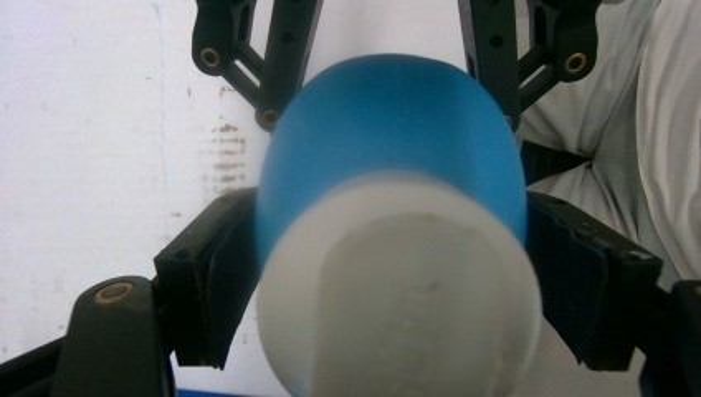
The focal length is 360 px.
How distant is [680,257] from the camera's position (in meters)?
0.387

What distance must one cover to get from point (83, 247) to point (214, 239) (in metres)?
0.356

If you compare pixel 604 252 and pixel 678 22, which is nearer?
pixel 604 252

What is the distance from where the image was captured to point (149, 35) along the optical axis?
314mm

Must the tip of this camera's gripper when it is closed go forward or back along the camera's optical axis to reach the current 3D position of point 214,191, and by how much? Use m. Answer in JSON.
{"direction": "forward", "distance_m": 0.216}

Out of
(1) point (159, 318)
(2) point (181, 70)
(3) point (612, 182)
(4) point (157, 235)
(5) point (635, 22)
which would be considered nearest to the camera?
(1) point (159, 318)

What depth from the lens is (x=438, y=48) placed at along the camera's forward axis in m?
0.302

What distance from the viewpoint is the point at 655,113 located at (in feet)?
1.203

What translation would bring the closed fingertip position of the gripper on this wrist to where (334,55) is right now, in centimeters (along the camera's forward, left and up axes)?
(19.4, 2.3, 13.1)

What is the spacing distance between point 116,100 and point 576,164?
580mm

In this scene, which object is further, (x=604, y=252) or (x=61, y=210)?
(x=61, y=210)

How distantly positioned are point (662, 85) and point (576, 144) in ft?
0.372

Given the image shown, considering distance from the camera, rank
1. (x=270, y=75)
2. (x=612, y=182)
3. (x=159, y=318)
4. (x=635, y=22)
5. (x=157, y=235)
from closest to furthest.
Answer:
(x=159, y=318)
(x=270, y=75)
(x=157, y=235)
(x=635, y=22)
(x=612, y=182)

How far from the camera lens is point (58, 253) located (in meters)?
0.347

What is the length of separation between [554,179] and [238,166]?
1.359 feet

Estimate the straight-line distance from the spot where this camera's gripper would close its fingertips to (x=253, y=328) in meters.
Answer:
0.277

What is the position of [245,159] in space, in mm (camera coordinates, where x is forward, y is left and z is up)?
(323, 95, 35)

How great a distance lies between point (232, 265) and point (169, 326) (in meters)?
0.017

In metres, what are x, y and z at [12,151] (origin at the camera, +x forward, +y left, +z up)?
(0.336, 0.319, 0.045)

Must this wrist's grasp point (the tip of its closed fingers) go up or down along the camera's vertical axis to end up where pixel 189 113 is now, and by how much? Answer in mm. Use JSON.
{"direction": "up", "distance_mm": 84}

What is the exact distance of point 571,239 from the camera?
2.90 inches

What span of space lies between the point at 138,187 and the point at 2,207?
0.456ft

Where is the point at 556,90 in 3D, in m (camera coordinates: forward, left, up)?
(0.420, -0.242, 0.128)

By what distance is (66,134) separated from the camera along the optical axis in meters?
0.331

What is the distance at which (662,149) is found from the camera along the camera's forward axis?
36.5 centimetres

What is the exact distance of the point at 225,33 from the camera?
0.092 metres

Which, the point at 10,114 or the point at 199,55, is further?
the point at 10,114
